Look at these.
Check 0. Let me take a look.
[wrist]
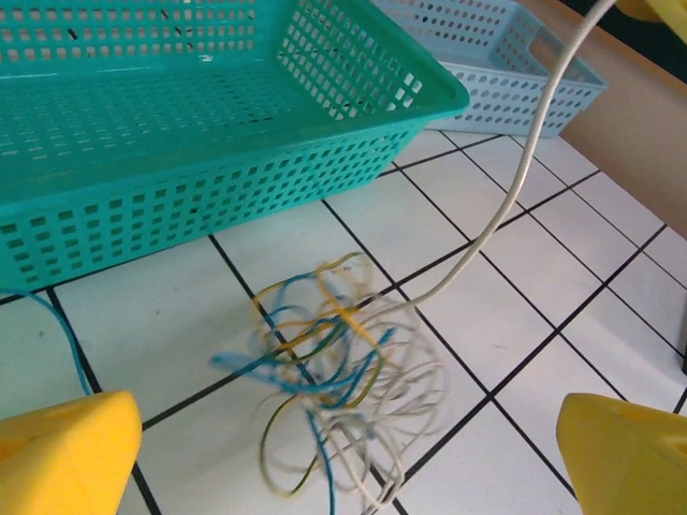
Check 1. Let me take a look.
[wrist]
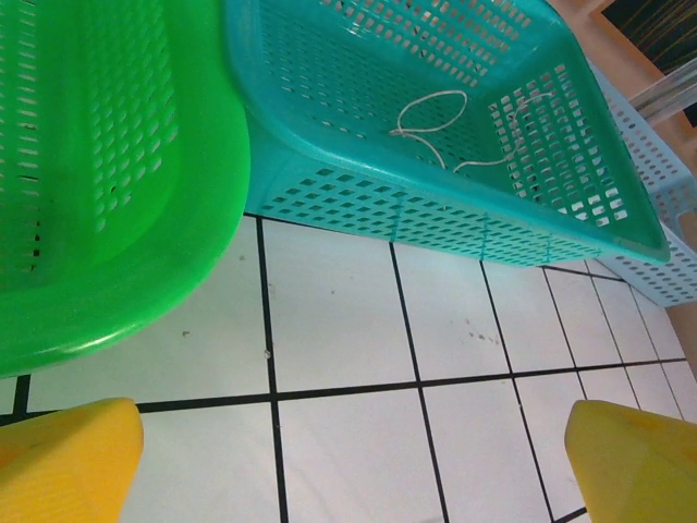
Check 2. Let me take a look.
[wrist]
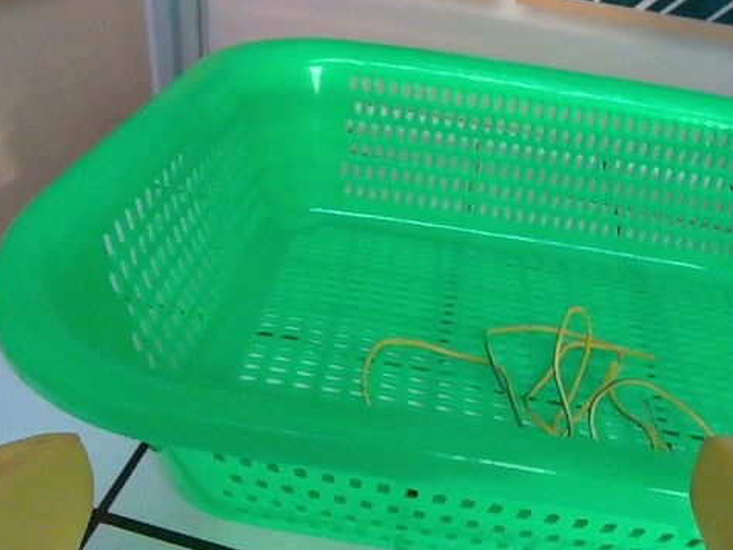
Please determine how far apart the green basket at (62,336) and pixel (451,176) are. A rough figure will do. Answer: Around 25cm
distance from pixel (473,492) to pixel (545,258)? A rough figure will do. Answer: Around 23cm
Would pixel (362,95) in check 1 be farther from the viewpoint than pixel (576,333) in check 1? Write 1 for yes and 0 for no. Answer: 0
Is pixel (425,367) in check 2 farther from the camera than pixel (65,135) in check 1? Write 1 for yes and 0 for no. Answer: 1
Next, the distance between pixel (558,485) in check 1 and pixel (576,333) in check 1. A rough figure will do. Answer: Around 15cm
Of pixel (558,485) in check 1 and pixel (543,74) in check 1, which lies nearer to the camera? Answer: Pixel (558,485) in check 1
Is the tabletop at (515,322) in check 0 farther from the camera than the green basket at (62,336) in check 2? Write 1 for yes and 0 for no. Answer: 1
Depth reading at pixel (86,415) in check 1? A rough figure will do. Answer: Around 8cm
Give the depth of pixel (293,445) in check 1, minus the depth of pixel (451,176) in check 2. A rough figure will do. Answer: -14cm
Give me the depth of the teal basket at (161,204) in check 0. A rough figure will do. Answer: Around 22cm
